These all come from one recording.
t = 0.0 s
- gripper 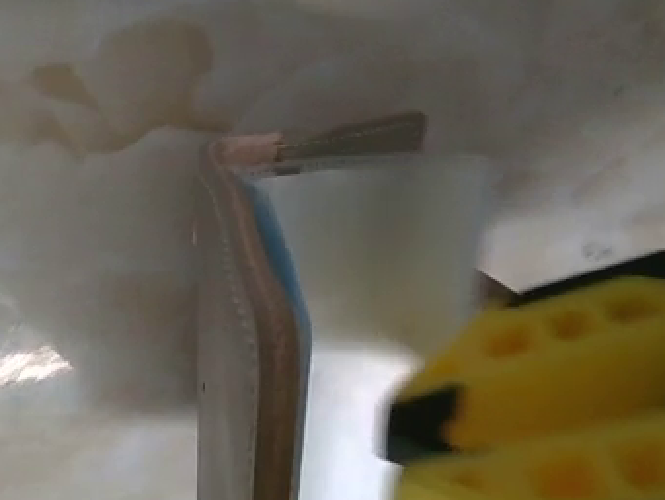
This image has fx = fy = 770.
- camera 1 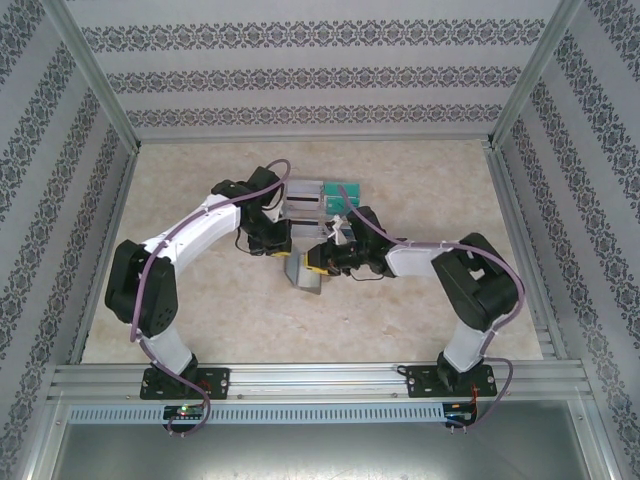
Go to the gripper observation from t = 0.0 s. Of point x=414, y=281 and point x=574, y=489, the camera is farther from point x=414, y=281.
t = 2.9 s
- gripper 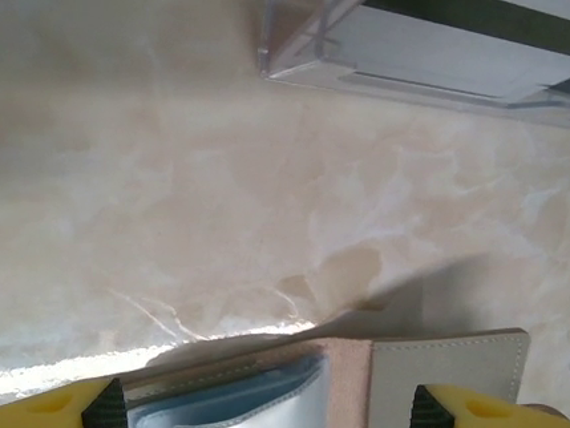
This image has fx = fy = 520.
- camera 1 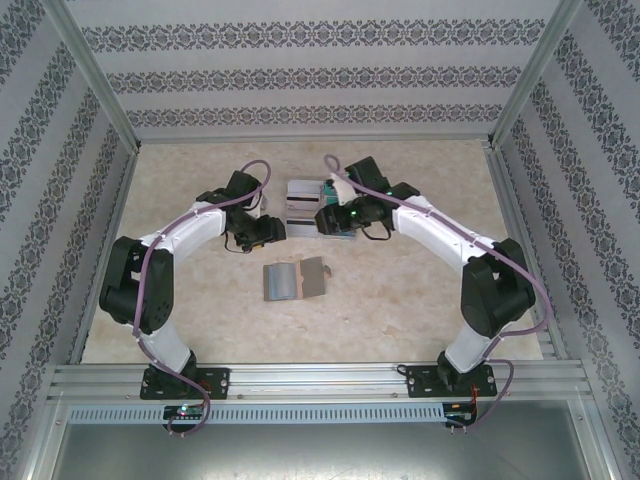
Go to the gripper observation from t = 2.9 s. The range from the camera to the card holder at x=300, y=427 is 7.0 inches.
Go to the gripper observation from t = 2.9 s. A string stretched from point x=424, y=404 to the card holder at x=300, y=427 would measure 4.0 inches.
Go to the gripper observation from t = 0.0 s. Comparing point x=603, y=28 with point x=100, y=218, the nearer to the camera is point x=100, y=218.
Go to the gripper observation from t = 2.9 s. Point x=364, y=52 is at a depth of 5.3 inches.
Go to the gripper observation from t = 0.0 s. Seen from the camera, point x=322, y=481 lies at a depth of 6.3 inches.
